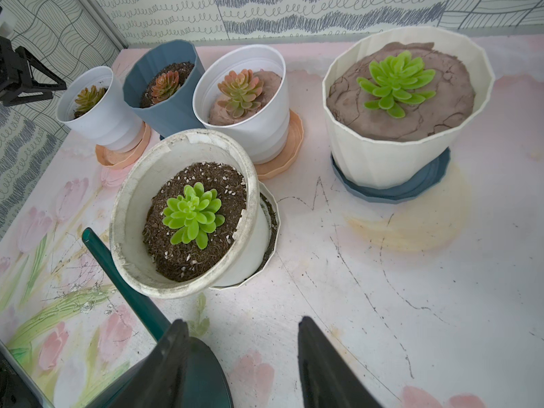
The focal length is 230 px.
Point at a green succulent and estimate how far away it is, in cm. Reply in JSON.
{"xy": [189, 213], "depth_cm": 23.3}
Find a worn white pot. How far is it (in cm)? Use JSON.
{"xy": [191, 146], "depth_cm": 26.9}
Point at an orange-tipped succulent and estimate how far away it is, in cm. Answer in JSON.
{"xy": [241, 87], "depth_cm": 29.1}
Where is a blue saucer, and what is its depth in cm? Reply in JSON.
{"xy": [427, 177], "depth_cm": 28.1}
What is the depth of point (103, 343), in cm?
35.7
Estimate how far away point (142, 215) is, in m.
0.280
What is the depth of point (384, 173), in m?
0.248
